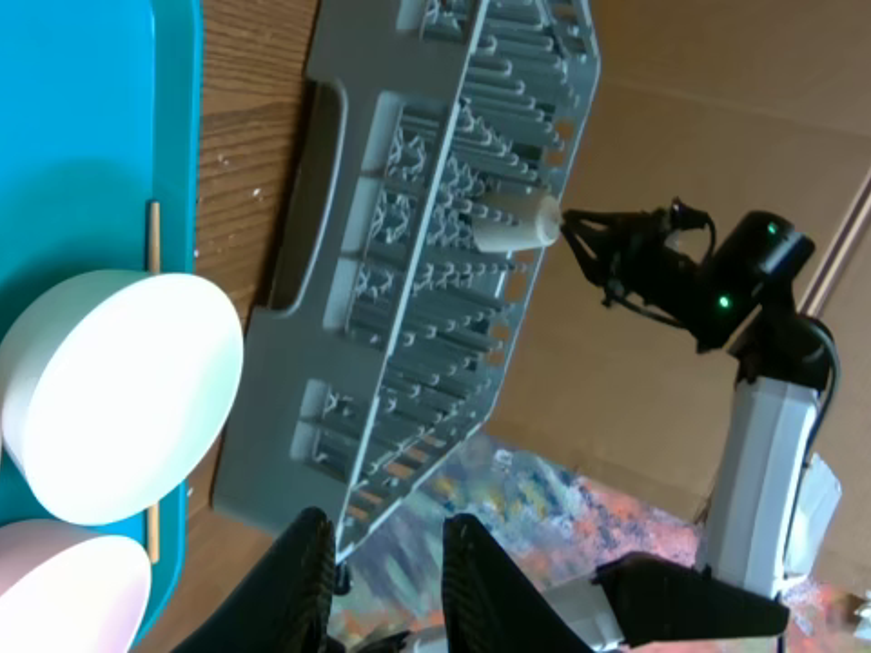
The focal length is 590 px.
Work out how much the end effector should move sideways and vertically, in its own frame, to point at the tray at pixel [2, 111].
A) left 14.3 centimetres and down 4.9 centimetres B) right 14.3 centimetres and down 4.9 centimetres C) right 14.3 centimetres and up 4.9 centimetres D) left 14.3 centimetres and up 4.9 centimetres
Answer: D)
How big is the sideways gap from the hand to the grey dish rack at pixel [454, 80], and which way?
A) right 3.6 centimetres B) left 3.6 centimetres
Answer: A)
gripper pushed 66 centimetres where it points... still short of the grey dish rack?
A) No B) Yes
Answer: A)
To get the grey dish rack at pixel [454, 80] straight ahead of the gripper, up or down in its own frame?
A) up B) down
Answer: A)
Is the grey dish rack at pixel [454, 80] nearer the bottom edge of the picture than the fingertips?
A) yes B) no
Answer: B)
